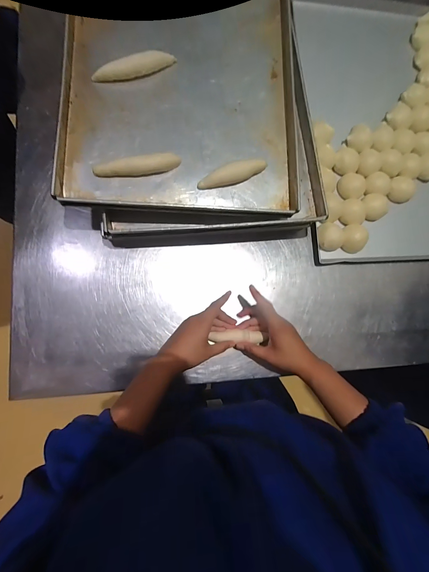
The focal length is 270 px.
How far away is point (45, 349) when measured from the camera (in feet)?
1.445

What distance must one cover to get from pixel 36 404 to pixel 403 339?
86.85 inches

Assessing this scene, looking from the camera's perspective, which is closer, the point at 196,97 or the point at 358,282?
the point at 196,97

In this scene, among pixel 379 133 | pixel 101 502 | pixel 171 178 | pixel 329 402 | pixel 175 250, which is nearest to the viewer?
pixel 101 502

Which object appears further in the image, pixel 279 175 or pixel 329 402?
pixel 279 175

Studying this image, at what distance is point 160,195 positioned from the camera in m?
0.434

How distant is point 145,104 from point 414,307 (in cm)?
63.9

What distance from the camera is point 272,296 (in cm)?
51.0

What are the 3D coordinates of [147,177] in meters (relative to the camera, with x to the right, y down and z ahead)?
(-0.111, -0.180, 0.439)

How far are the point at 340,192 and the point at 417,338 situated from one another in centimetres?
33.3

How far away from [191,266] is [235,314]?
0.122m

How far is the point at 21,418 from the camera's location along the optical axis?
5.813 ft

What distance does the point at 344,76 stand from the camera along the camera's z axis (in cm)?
59.9

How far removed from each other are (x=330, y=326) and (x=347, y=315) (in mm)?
43

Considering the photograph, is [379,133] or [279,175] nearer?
[279,175]

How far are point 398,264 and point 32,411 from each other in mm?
2263

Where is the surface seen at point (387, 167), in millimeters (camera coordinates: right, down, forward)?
(352, -242, 542)

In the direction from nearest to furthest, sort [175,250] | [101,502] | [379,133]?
[101,502]
[175,250]
[379,133]

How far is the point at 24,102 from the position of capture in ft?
1.460

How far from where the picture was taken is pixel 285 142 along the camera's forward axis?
0.476 meters

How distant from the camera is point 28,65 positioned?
0.459 meters

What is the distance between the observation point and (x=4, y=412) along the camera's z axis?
167.9cm

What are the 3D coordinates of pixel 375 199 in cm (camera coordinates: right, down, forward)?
(31.9, -17.0, 52.6)
